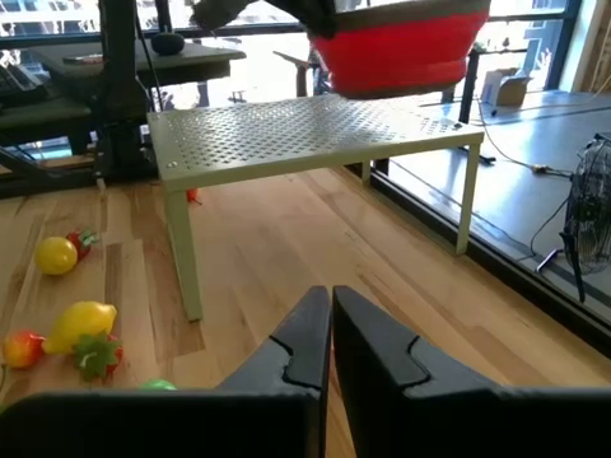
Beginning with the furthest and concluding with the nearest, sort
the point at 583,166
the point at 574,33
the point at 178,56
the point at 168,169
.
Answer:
the point at 574,33, the point at 583,166, the point at 178,56, the point at 168,169

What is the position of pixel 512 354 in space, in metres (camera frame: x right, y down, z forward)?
(0.181, 0.110, 0.364)

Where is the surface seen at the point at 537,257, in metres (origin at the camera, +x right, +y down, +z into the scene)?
(1.101, 0.136, 1.972)

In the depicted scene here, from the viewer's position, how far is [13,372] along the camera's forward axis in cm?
34.4

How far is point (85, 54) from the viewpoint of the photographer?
112.1 cm

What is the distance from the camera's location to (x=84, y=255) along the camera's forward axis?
49.9cm

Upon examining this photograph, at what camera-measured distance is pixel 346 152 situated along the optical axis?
1.259ft

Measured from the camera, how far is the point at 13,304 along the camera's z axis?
16.55 inches

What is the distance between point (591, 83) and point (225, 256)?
5.517 m

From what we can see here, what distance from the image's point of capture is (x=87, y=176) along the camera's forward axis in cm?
68.4

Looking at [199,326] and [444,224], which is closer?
[199,326]

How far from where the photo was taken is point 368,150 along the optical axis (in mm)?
392

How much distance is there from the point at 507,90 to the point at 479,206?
2164 millimetres

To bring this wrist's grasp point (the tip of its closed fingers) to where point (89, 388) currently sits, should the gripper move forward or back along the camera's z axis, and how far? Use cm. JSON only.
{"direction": "forward", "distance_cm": 22.1}

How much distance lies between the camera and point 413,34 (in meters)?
0.359

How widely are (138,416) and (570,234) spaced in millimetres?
1924

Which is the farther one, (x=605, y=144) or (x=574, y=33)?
(x=574, y=33)

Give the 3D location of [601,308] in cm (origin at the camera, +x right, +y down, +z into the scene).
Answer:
(118.8, 32.0, 166.9)

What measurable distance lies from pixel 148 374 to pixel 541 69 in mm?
5324

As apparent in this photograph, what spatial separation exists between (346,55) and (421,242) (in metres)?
0.254

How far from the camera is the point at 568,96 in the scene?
4.766m

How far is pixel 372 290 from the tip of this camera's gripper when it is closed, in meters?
0.342

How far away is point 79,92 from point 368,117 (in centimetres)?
79.1

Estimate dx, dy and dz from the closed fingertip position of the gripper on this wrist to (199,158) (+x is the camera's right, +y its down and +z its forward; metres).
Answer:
(-0.104, -0.082, 0.259)

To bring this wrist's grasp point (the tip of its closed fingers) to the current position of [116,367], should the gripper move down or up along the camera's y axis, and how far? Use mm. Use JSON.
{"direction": "down", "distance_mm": 100}

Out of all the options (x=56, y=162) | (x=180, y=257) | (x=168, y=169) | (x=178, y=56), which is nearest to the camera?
(x=168, y=169)

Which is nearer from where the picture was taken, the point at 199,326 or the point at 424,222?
the point at 199,326
